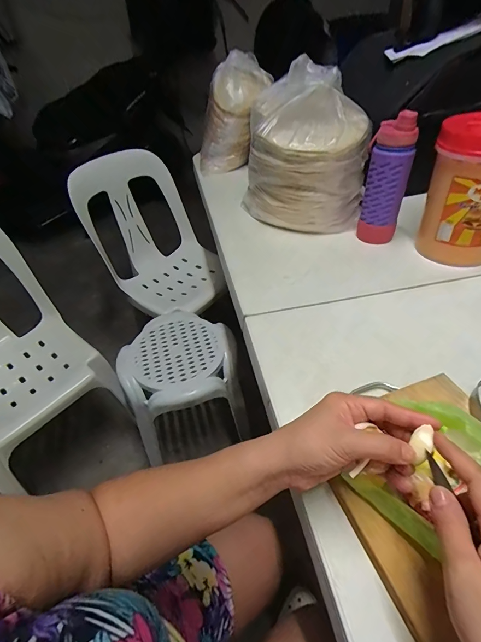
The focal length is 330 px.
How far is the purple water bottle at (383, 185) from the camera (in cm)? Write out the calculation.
Edge pixels: (400, 111), (377, 244)
Physical size ≈ 26.4 cm
Size in the image = sqrt((400 - 377)^2 + (244 - 111)^2) = 135 px
Distance from the camera = focal length * physical size / size in the image = 330 * 26.4 / 135 = 64.5 cm
